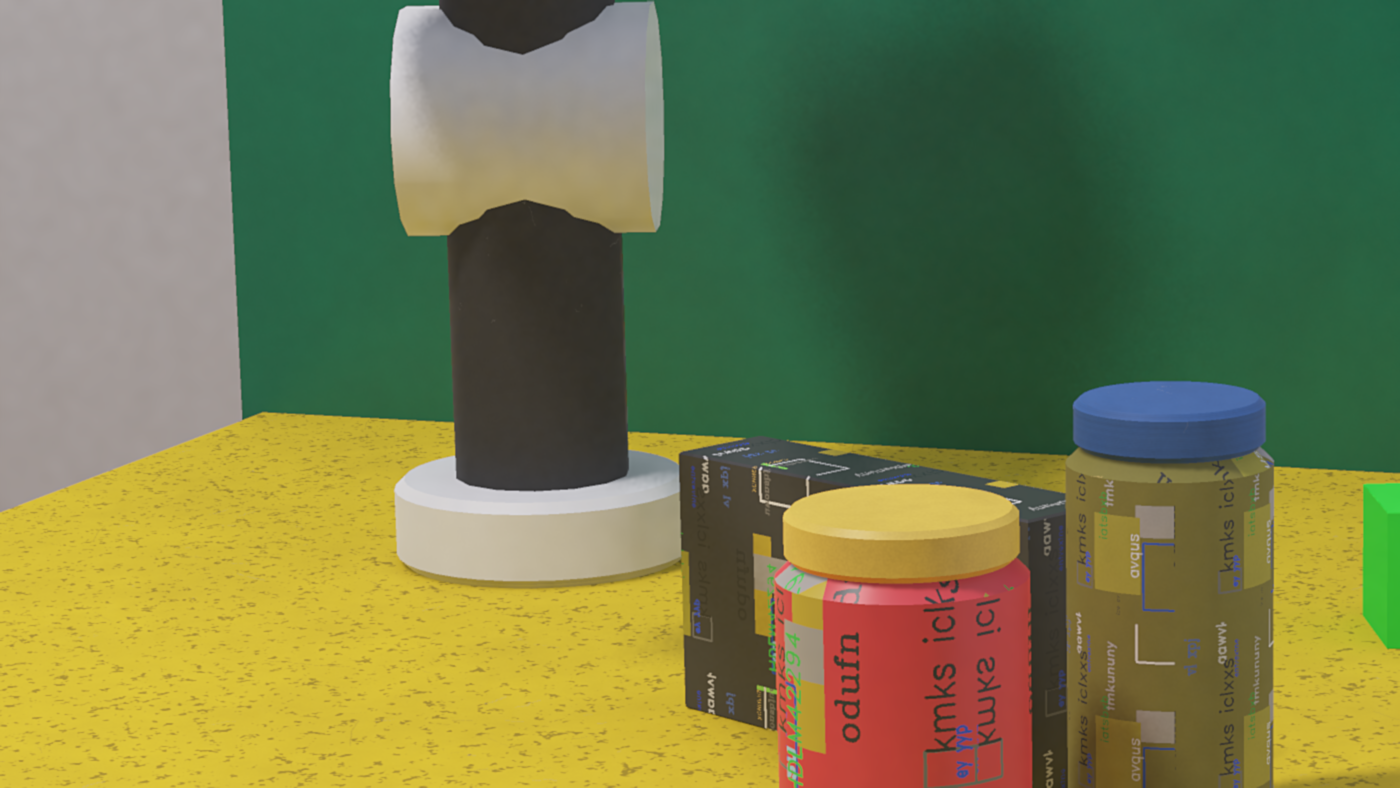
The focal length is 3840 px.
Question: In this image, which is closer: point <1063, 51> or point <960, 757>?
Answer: point <960, 757>

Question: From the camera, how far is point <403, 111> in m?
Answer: 1.52 m

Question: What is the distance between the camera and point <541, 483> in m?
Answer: 1.55 m

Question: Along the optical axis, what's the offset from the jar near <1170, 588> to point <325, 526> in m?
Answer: 0.51 m

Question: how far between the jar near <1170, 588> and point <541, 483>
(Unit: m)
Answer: 0.45 m

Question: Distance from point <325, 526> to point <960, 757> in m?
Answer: 0.62 m

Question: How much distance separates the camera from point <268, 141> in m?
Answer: 1.90 m

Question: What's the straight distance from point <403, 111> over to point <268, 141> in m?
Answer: 0.39 m

